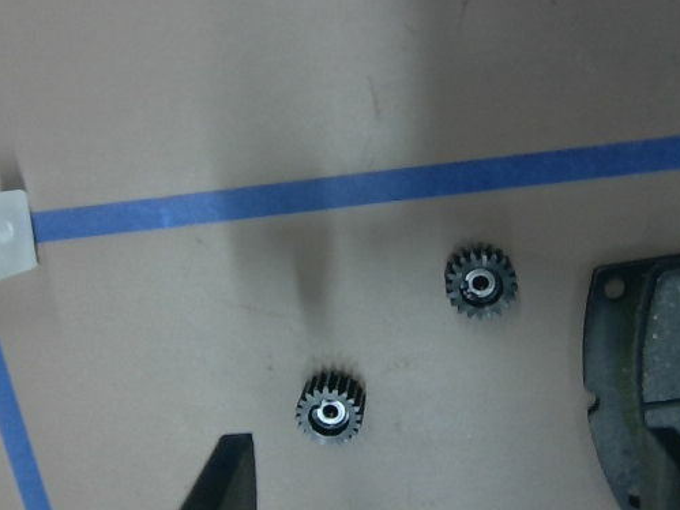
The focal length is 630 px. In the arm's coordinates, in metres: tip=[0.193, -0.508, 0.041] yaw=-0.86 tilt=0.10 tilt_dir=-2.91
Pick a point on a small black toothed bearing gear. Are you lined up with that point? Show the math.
Small black toothed bearing gear: pixel (331, 402)
Spot straight below the gripper: (440, 365)
Offset right in the picture ~ -0.034 m
Offset up in the picture ~ -0.009 m
Picture right, in the arm's axes = (cos(yaw), sin(yaw)) = (cos(-0.86), sin(-0.86)) = (0.652, -0.758)
Picture up, in the arm's axes = (-sin(yaw), cos(yaw)) = (0.758, 0.652)
Move = offset right * picture right + offset up * picture up = -0.034 * (0.652, -0.758) + (-0.009) * (0.758, 0.652) = (-0.029, 0.020) m
Target = tip + move = (0.193, -0.508) + (-0.029, 0.020) = (0.164, -0.488) m
Length of the move = sqrt((-0.029)**2 + 0.020**2) = 0.035 m
Lined up (within 0.02 m)? 0.035 >= 0.02, so no
